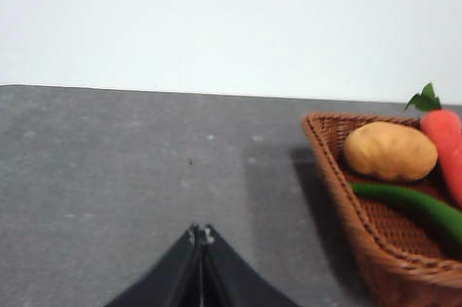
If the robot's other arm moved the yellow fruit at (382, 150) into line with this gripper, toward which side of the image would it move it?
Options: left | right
left
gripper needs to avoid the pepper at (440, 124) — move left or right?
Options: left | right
left
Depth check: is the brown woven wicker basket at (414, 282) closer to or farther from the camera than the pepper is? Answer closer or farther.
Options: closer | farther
closer
